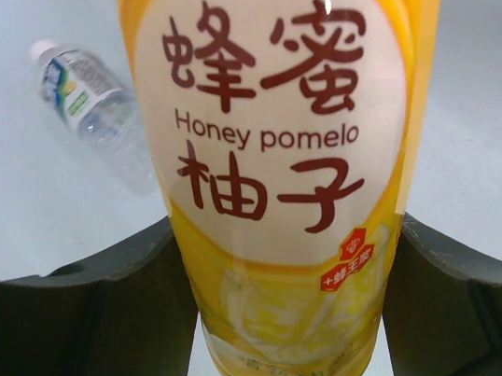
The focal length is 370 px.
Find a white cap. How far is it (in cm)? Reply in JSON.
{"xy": [41, 47], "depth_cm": 38.1}
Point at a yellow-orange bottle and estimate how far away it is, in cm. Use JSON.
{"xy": [279, 45], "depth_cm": 5.5}
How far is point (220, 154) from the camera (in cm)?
6.5
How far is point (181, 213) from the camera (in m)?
0.079
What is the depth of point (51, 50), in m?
0.370
